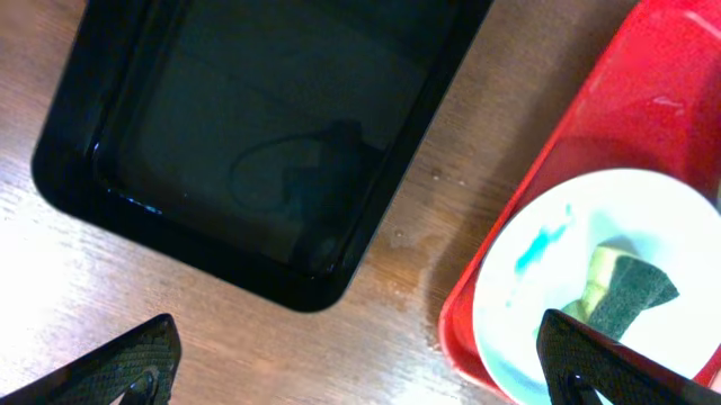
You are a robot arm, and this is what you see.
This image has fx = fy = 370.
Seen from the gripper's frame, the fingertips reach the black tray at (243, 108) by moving 7.5cm left, 2.4cm up and 16.8cm forward.
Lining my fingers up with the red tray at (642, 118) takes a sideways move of 19.6cm right.
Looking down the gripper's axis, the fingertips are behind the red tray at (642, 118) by 18.2cm.
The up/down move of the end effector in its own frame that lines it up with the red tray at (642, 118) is 1.4cm up.
